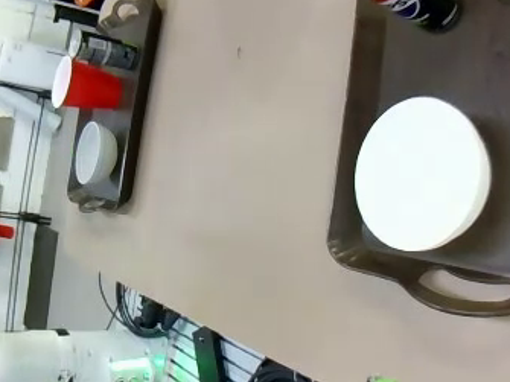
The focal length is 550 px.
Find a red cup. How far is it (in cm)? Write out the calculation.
Location: (84, 85)
Endpoints: (86, 109), (88, 64)
Span in the image = sqrt((88 - 86)**2 + (109 - 64)**2) = 45 px
Actual span ~ 8.1 cm
Distance = focal length * actual span / span in the image = 550 * 8.1 / 45 = 99.0 cm
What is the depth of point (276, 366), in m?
0.767
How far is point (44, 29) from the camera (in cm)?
448.7
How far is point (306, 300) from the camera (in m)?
0.549
